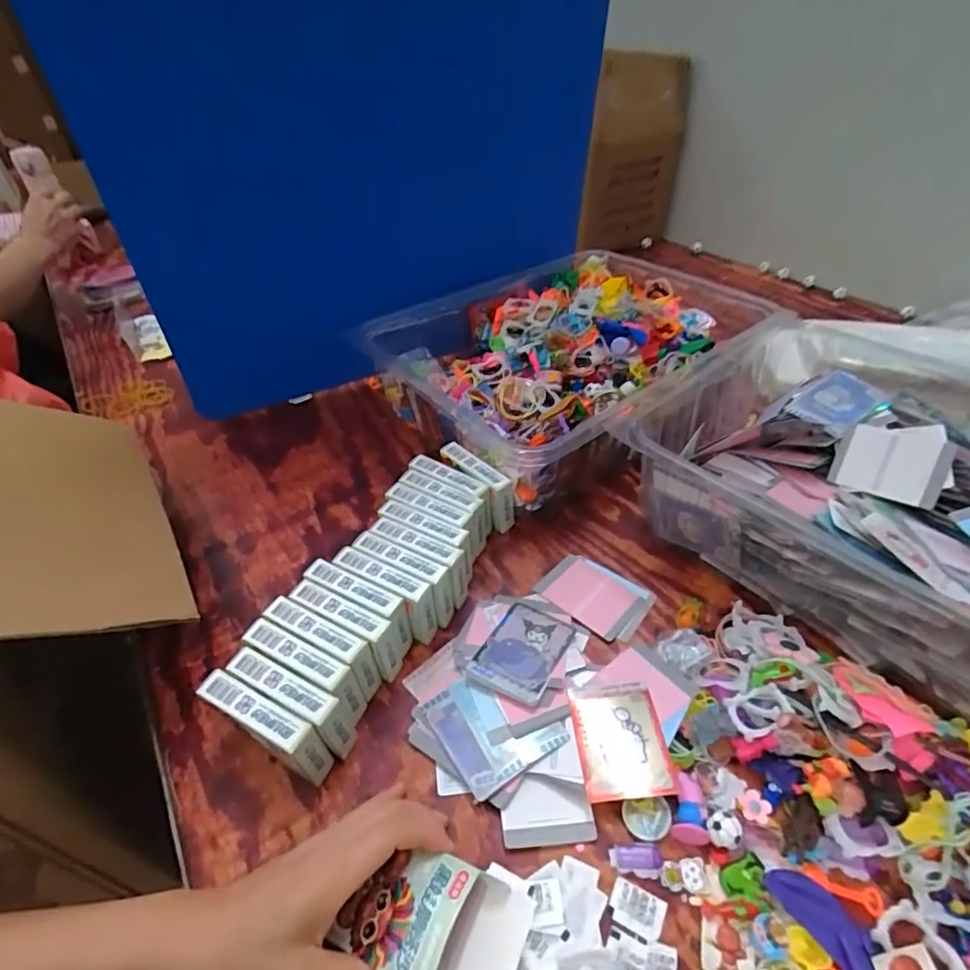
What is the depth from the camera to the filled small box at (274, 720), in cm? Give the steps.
Edge pixels: (208, 674), (330, 771)
Real size across the line of sight ≈ 11.4 cm
Size in the image = √((330 - 208)² + (771 - 674)²) = 156 px
Focal length ≈ 540 px
Distance = focal length × real size / size in the image = 540 × 11.4 / 156 = 39.5 cm
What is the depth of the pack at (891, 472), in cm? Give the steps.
Edge pixels: (830, 466), (951, 466)
Real size across the line of sight ≈ 11.9 cm
Size in the image = 951 - 830 = 121 px
Distance = focal length × real size / size in the image = 540 × 11.9 / 121 = 53.1 cm
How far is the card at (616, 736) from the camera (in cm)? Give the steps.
Edge pixels: (613, 686), (635, 799)
Real size across the line of sight ≈ 8.6 cm
Size in the image = √((635 - 613)² + (799 - 686)²) = 115 px
Distance = focal length × real size / size in the image = 540 × 8.6 / 115 = 40.4 cm
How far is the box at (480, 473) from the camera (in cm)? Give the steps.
Edge pixels: (451, 442), (512, 526)
Real size across the line of sight ≈ 11.3 cm
Size in the image = √((512 - 451)² + (526 - 442)²) = 104 px
Distance = focal length × real size / size in the image = 540 × 11.3 / 104 = 58.7 cm
